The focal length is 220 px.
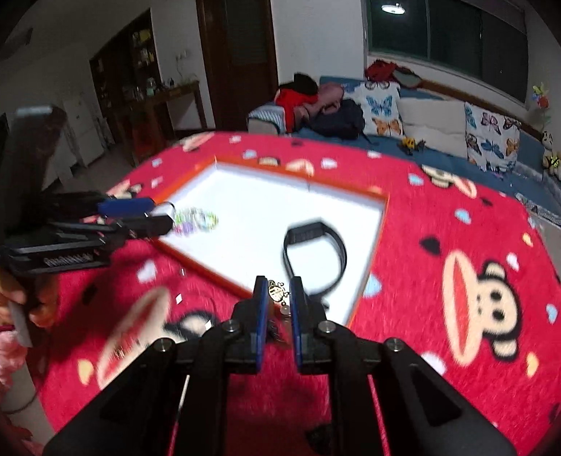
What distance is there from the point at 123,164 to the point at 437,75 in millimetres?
3950

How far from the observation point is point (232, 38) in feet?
5.650

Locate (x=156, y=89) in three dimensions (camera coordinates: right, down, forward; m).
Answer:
(-1.410, -1.572, 1.877)

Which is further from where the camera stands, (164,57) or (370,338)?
(164,57)

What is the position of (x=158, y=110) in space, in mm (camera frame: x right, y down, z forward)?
(-1630, -1574, 2348)

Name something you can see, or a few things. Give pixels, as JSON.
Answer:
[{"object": "small gold charm pendant", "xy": [277, 291]}]

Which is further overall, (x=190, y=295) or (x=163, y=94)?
(x=163, y=94)

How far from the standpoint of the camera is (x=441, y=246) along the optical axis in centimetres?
22.9

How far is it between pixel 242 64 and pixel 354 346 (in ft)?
8.595

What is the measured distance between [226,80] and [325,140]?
5.544ft

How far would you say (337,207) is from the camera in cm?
29.2

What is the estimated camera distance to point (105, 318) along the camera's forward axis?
185 millimetres

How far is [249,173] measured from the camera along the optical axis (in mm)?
360

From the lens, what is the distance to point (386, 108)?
4.343ft

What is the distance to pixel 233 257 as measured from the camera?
0.244 metres

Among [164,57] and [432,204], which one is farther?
[164,57]

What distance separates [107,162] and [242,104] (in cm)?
245.2

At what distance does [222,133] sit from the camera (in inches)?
22.66
